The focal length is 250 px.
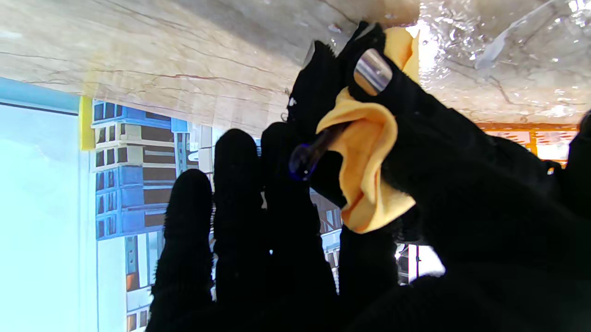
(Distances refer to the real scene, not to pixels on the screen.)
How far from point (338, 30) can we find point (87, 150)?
1.038ft

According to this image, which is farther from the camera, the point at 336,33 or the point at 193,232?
the point at 336,33

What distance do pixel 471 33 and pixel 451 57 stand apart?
0.028 m

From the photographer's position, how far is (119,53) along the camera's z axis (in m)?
0.195

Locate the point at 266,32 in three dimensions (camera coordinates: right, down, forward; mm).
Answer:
(-19, -87, 163)

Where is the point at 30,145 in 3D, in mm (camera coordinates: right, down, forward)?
(-281, -21, 263)

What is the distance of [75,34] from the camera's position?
0.173m

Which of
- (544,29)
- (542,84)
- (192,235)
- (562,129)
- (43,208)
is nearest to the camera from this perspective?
(192,235)

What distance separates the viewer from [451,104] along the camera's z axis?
0.269m

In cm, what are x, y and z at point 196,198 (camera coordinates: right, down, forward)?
(-4.1, 1.4, 10.6)

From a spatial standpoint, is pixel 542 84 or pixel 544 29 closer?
pixel 544 29

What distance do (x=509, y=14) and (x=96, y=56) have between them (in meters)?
0.287

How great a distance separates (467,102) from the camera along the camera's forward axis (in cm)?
26.2

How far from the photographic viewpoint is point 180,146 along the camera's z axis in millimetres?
386

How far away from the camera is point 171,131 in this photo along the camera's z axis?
0.379 meters

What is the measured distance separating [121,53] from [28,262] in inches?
9.24

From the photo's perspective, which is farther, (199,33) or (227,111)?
(227,111)

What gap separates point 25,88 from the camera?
0.865 feet

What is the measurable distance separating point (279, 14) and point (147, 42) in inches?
4.04

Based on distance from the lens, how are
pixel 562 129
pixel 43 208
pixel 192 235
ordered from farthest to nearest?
pixel 562 129
pixel 43 208
pixel 192 235

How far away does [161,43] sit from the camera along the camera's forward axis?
7.09 inches

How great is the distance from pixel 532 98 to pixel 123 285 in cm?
49.4

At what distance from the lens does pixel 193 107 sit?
0.317m
